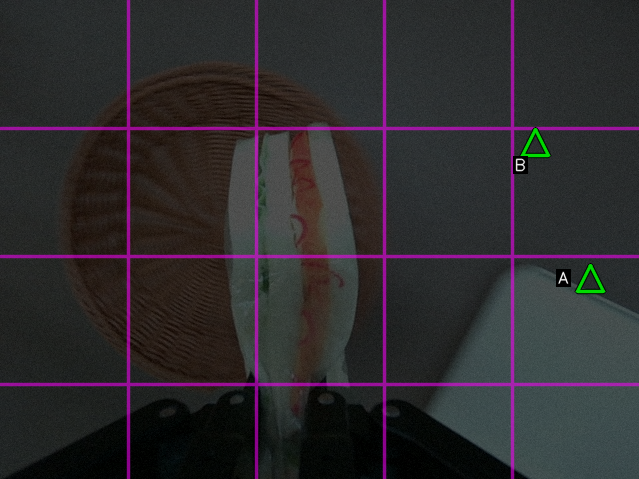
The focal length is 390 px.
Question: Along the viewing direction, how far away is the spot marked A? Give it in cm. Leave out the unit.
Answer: 37.6

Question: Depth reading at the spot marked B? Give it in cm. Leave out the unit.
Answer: 36.4

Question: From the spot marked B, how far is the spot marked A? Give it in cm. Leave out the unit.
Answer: 14.4

